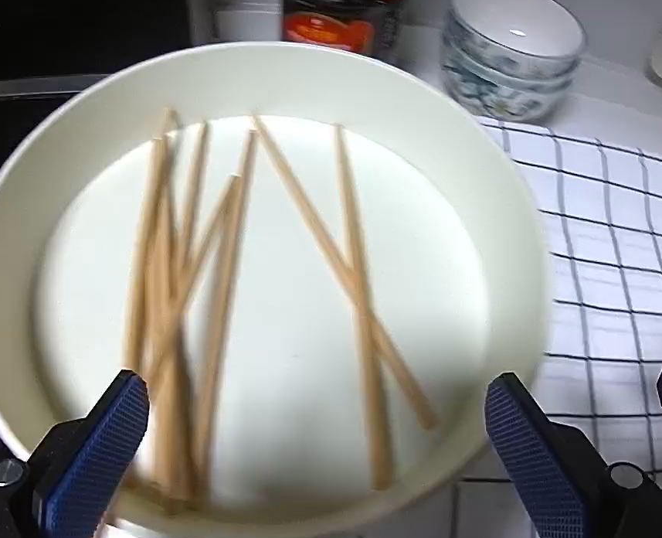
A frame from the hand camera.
Input: Based on this photo, what's the distance between the spot at (544, 300) and the spot at (420, 156) in cm? A rough figure will do. Digits only.
Output: 14
Input: I'm checking: the spot at (420, 156) further than 40 centimetres from the camera? Write 1 for yes and 0 for no.
Output: 0
Input: The spot at (39, 305) vs the spot at (650, 250): is the first one farther from the camera? Write 1 for yes and 0 for no.
Output: 0
Input: Check whether the distance from the camera to the spot at (614, 376) is below 20 centimetres. Write 1 for yes and 0 for no.
Output: 0
Input: Which lies at a shorter distance from the camera: the spot at (87, 436) or the spot at (602, 134)?
Output: spot at (87, 436)
Input: How far from the camera would you say the spot at (544, 300) is in cm? A rough figure will do. Digits only.
Output: 20
